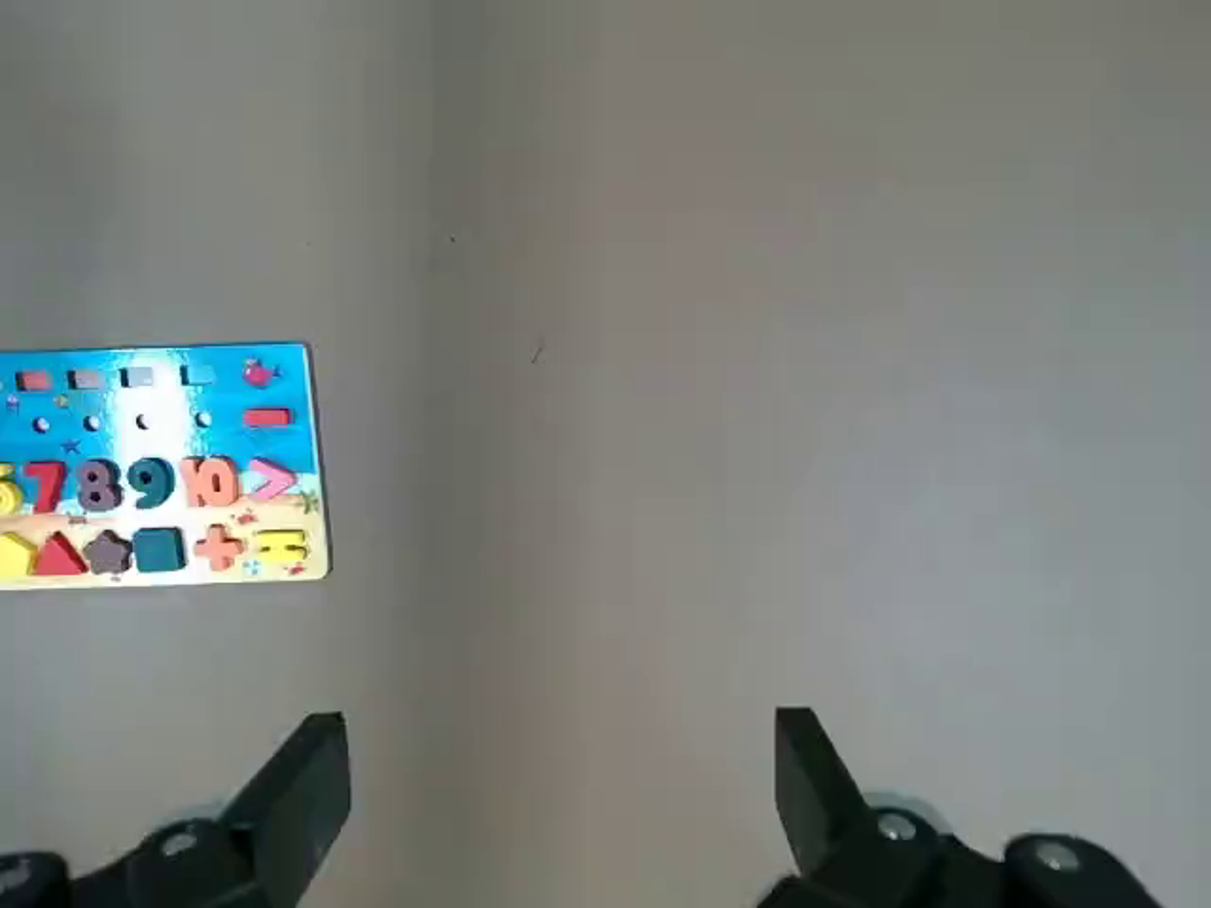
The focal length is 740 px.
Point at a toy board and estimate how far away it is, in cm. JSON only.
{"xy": [161, 464], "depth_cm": 54.3}
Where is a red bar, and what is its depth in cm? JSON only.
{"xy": [262, 417], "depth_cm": 53.8}
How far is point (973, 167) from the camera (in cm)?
50.5
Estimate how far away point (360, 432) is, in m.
0.542
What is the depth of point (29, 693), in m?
0.579
